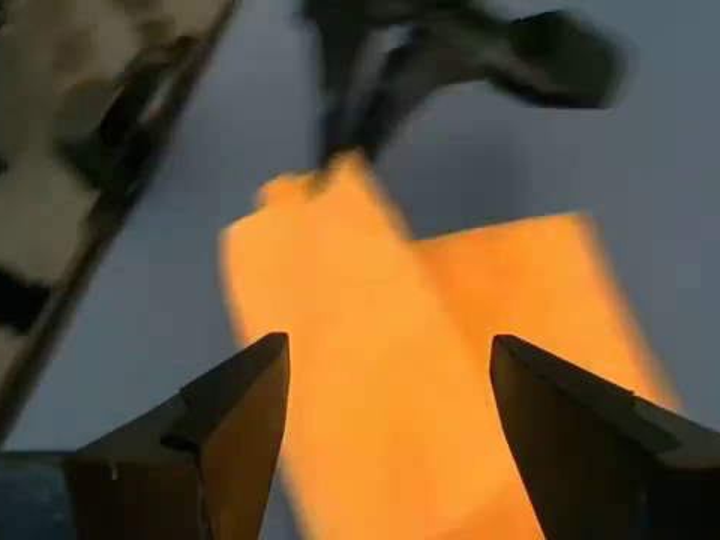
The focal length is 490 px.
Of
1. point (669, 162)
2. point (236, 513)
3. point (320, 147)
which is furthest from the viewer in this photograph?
point (669, 162)

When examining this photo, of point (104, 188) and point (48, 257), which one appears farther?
point (48, 257)

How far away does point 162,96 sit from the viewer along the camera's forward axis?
1.014ft

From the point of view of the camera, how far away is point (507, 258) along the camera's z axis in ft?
0.791

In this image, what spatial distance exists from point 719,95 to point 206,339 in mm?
326

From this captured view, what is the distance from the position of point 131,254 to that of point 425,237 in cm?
15.6

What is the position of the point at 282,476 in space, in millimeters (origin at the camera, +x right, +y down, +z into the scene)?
(-32, 85, 200)

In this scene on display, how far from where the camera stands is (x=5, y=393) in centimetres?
22.1

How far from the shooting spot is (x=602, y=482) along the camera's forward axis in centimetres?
6.9

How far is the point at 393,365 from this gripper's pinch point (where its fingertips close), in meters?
0.098

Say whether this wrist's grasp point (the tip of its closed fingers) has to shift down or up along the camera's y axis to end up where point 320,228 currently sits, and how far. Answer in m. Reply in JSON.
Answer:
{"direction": "up", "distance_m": 0.037}

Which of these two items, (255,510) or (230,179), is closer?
(255,510)

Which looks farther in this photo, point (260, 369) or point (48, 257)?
point (48, 257)

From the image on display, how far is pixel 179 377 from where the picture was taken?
22.3 cm

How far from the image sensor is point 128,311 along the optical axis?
241 millimetres

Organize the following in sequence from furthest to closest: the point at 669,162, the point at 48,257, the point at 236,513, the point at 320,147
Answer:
the point at 48,257
the point at 669,162
the point at 320,147
the point at 236,513

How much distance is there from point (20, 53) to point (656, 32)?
2.096m

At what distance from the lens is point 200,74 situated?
328 millimetres

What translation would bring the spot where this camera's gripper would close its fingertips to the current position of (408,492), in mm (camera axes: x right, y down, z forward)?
(12, 68, 80)

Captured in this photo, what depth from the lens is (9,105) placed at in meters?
1.579

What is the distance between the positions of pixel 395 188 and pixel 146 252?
0.457 feet

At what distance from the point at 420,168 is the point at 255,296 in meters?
0.122

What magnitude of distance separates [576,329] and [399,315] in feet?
0.269

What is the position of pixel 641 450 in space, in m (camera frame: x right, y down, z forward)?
(0.035, 0.023, 0.062)

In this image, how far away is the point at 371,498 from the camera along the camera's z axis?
0.621ft

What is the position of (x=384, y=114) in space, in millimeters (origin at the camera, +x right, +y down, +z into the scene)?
(10, -63, 198)

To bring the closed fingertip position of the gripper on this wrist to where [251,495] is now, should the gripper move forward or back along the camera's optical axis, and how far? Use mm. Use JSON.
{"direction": "back", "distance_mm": 31}
